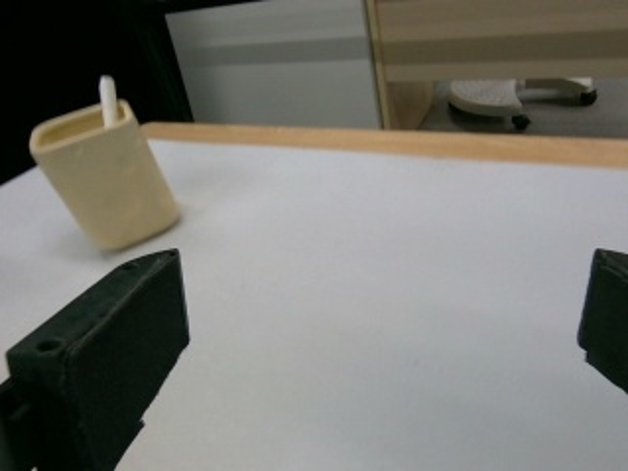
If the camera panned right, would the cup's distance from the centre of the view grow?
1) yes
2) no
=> 1) yes
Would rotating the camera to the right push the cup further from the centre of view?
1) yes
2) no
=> 1) yes
